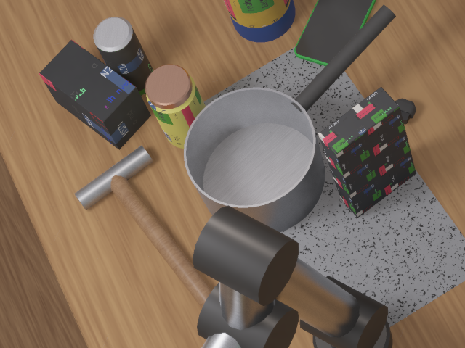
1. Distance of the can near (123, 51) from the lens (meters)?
~2.30 m
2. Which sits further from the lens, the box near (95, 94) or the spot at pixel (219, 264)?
The box near (95, 94)
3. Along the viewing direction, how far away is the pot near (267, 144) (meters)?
~2.33 m
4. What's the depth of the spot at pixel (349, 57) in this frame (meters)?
~2.25 m
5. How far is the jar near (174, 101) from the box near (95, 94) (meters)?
~0.13 m
